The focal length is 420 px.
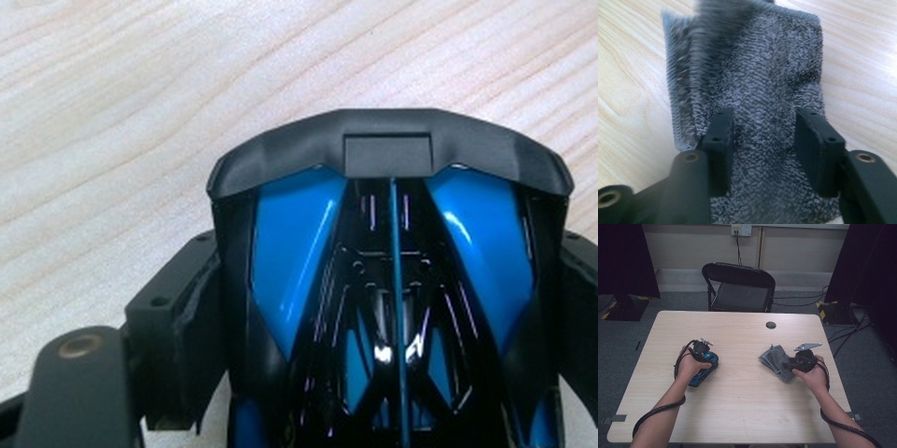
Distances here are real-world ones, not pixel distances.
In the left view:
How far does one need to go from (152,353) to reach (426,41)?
11.2cm

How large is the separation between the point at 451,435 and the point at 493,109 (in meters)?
0.090

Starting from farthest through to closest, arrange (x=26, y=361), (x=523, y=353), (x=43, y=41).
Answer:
(x=43, y=41) → (x=26, y=361) → (x=523, y=353)

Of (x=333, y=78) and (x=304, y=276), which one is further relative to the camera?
(x=333, y=78)

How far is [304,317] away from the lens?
7.3 centimetres

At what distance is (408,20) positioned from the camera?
0.126 m

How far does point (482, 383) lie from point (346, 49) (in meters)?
0.098

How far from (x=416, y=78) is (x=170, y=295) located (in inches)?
3.65

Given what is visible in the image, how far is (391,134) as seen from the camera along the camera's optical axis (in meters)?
0.071

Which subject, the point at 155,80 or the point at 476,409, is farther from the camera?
the point at 155,80

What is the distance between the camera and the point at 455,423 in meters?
0.068

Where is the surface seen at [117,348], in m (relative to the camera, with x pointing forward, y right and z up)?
(0.063, -0.026, -0.018)

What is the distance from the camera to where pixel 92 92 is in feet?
0.413

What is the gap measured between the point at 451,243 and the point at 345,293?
20 mm

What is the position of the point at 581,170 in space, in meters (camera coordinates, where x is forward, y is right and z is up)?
(0.110, 0.079, 0.015)

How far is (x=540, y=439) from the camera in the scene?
0.213ft

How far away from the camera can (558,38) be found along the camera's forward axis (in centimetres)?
12.1

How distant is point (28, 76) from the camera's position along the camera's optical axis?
0.128 metres

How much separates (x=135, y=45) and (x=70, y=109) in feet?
0.085

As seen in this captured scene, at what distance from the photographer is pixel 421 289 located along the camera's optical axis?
0.236 feet

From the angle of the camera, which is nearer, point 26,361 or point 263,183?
point 263,183

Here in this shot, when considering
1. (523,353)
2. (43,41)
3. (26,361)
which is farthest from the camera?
(43,41)

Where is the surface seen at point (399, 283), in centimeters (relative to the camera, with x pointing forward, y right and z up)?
(7.2, 1.8, -1.1)
